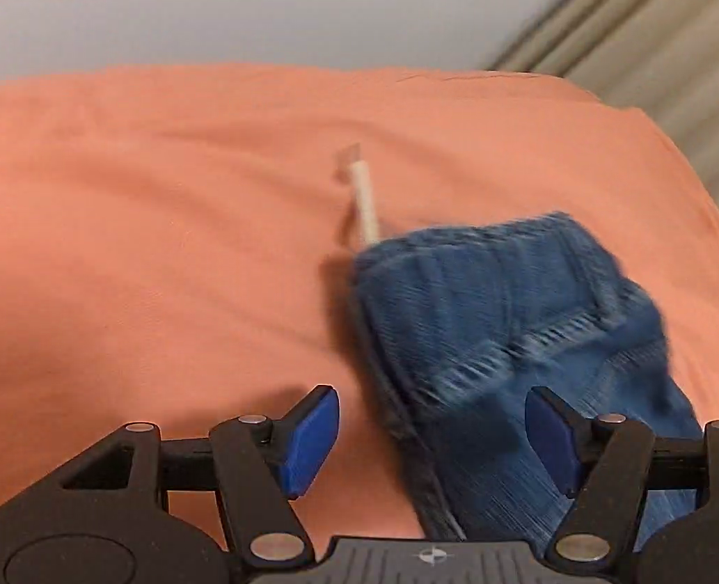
Estimate the true distance between the spot at pixel <124, 509> and the spot at pixel <565, 180>.
[A] 772 mm
[B] 354 mm
[C] 162 mm
[D] 1688 mm
B
Find which of the spot at pixel <124, 509> and the spot at pixel <666, 285> lies farther from the camera.
[A] the spot at pixel <666, 285>
[B] the spot at pixel <124, 509>
A
Can you tell how far the spot at pixel <565, 180> is from the camera?
[A] 109 mm
[B] 195 mm
[C] 349 mm
[D] 623 mm
C
